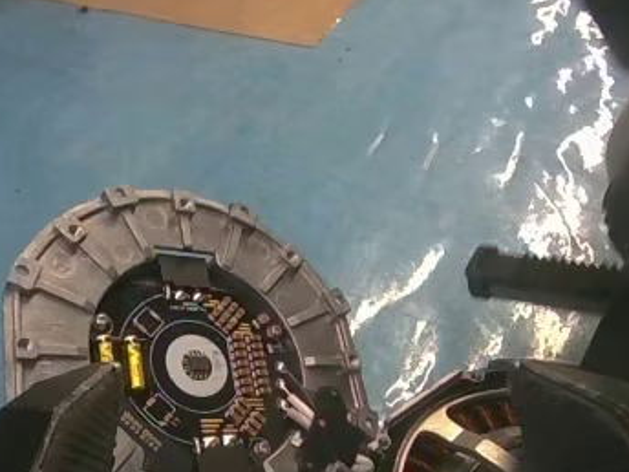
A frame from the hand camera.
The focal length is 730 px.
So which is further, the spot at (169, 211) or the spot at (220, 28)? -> the spot at (220, 28)
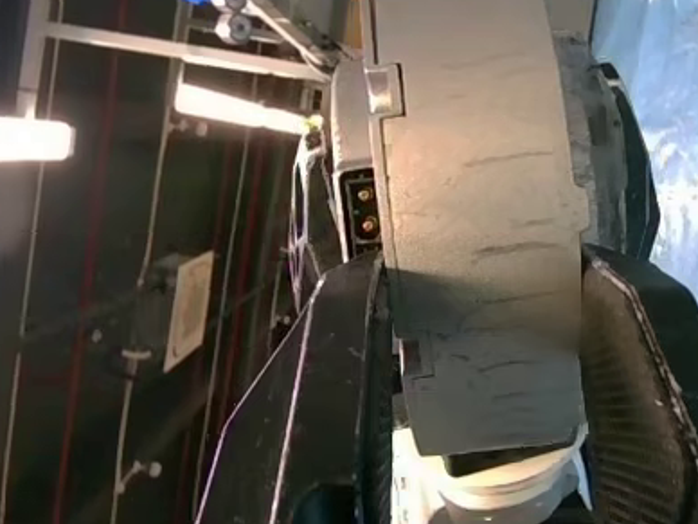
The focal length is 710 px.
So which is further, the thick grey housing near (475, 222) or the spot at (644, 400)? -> the thick grey housing near (475, 222)
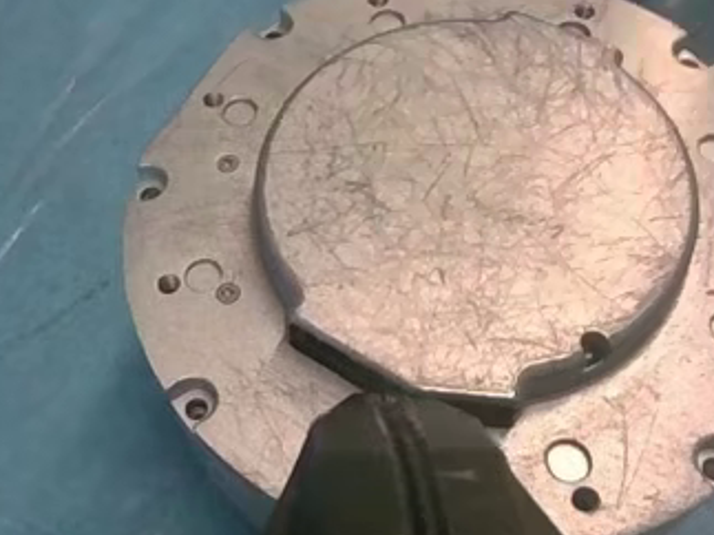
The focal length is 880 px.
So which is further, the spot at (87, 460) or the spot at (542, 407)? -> the spot at (87, 460)
